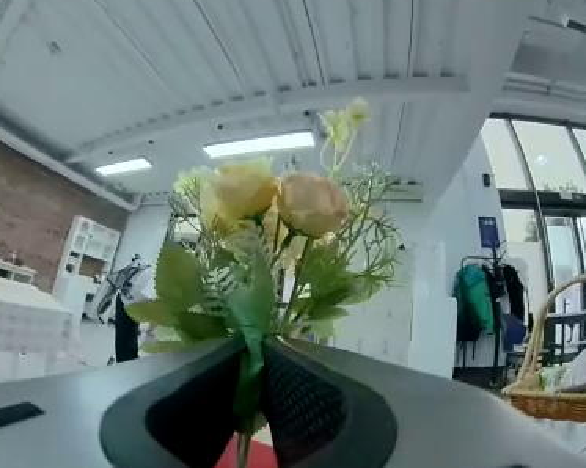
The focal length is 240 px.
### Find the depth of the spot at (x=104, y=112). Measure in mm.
2127 mm from the camera.

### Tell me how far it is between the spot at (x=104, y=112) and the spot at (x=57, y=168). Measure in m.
Roughly 1.764 m.

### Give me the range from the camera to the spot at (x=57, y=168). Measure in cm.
Approximately 270.5 cm.

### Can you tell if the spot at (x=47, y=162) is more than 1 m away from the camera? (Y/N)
Y

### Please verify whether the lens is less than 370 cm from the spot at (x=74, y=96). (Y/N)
Y

